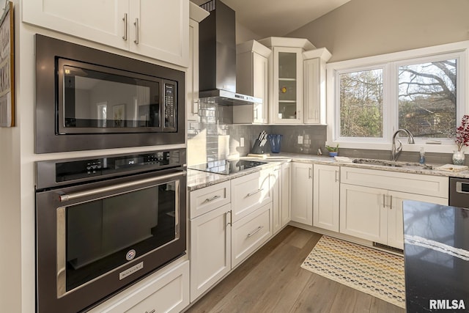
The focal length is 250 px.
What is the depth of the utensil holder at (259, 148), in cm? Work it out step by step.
Edges: (250, 151), (270, 150)
Actual size ≈ 27.0 cm
Size in pixels = √((270 - 250)² + (151 - 150)²) = 20 px
Distance from the camera = focal length · actual size / size in pixels = 250 · 27.0 / 20 = 337.5 cm
